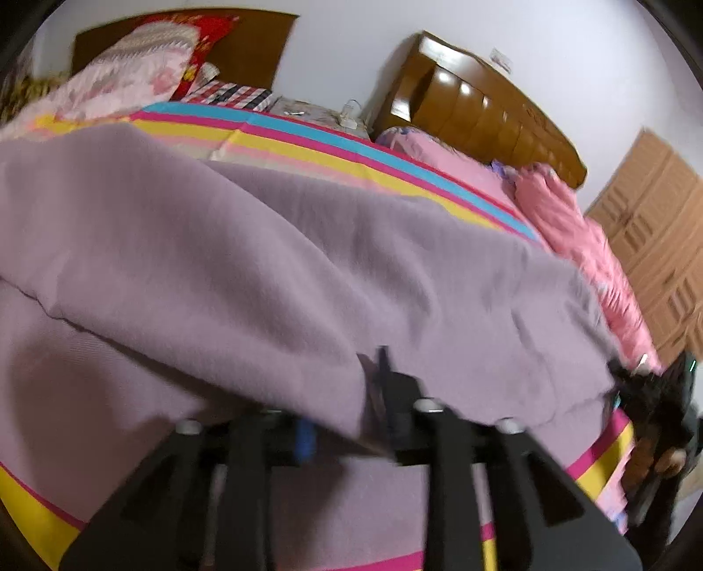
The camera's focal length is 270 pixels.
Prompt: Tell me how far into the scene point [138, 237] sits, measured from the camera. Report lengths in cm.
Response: 9.9

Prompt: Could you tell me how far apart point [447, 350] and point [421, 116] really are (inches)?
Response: 53.8

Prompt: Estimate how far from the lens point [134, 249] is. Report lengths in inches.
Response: 3.9

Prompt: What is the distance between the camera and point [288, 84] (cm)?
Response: 107.1

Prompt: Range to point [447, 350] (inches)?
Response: 6.3

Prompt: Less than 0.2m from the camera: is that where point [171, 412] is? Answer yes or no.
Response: Yes

